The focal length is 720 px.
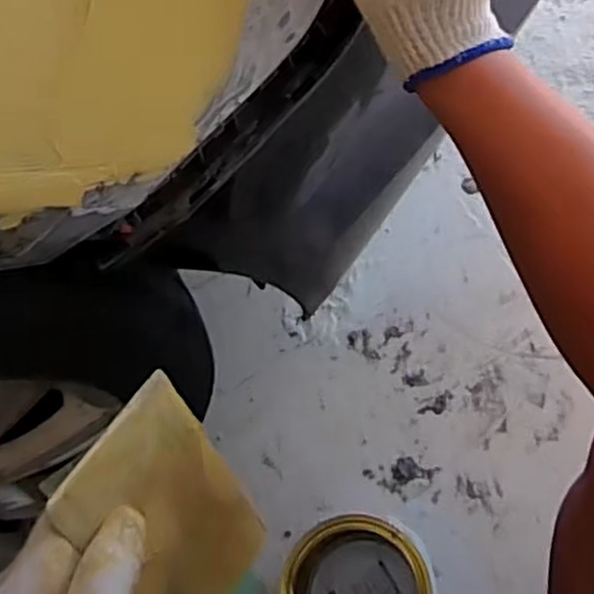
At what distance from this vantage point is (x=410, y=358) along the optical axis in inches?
41.23

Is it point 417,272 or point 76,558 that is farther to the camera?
point 417,272

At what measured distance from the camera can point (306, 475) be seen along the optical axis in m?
1.00

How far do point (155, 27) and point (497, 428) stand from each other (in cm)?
77.3

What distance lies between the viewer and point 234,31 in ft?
1.40

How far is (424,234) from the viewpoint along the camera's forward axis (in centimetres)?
112.3

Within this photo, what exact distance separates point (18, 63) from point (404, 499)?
77.5 centimetres

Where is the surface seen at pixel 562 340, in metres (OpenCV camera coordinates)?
(0.146, 0.024, 0.395)

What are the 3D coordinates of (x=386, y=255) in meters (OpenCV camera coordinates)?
(0.141, -0.066, 1.122)

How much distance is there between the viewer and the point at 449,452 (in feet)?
3.23

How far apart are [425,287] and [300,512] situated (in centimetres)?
36.4

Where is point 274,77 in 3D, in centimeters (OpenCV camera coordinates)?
(-1.6, -15.4, 49.1)

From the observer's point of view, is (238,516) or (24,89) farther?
(238,516)

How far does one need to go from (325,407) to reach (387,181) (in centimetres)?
44.5

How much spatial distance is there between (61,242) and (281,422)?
64.0 centimetres

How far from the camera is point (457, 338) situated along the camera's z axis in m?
1.05

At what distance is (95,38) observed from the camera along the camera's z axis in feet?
1.21

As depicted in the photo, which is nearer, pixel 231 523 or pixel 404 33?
pixel 404 33

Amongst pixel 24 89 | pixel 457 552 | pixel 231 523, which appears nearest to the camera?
pixel 24 89

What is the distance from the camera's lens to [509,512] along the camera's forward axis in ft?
3.10

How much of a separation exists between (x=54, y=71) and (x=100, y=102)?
0.03m

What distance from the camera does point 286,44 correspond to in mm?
468

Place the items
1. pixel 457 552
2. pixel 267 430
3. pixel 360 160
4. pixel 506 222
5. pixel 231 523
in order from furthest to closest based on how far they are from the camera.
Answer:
pixel 267 430, pixel 457 552, pixel 360 160, pixel 231 523, pixel 506 222
